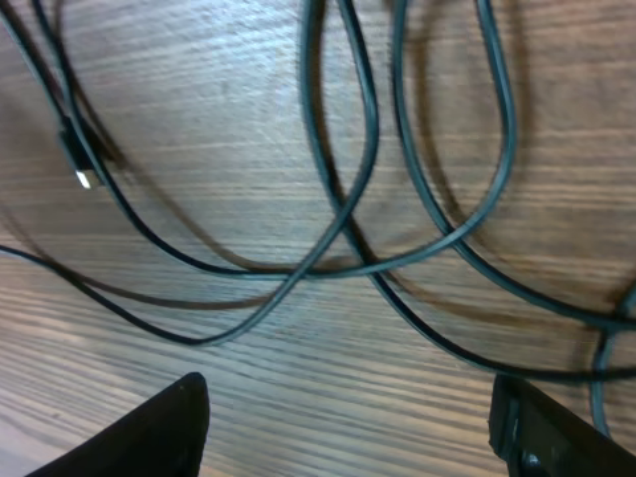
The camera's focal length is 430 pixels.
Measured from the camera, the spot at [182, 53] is 13.8 cm away.
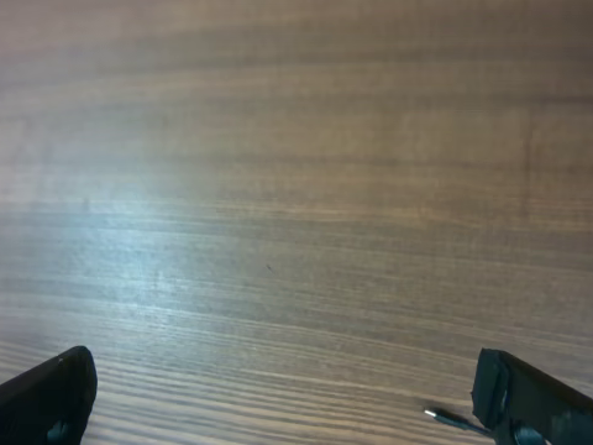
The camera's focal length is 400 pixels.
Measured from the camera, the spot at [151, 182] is 36.6 cm away.
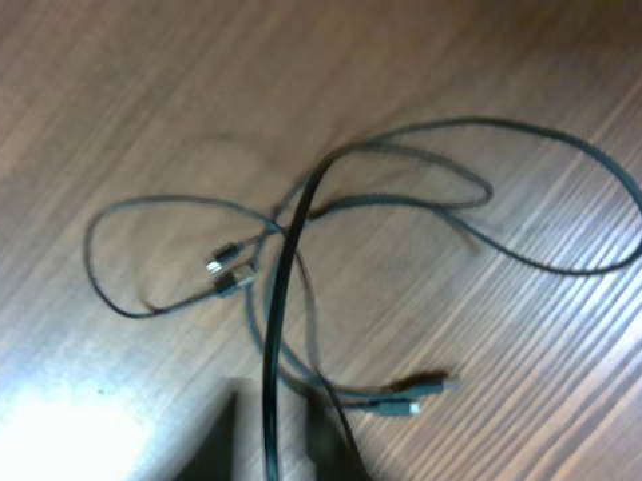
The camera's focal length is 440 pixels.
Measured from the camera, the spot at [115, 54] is 29.4 cm away.
